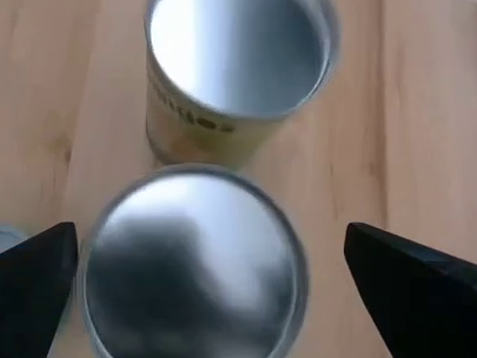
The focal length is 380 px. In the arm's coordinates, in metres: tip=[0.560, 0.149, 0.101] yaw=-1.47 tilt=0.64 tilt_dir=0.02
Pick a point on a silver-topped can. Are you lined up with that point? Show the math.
Silver-topped can: at (194, 266)
Going straight down, the gripper lands at: (216, 238)
Error right in the image: about -0.007 m
Error up in the image: about -0.008 m
Image right, in the arm's axes = (cos(yaw), sin(yaw)) = (cos(-1.47), sin(-1.47)) = (0.101, -0.995)
Image up, in the arm's axes = (-sin(yaw), cos(yaw)) = (0.995, 0.101)
Move = error right * image right + error up * image up = -0.007 * (0.101, -0.995) + (-0.008) * (0.995, 0.101) = (-0.009, 0.006) m
Target = tip + move = (0.560, 0.149) + (-0.009, 0.006) = (0.551, 0.155) m
Distance to move = sqrt((-0.009)^2 + 0.006^2) = 0.011 m
Lined up (within 0.02 m)? 0.011 < 0.02, so yes
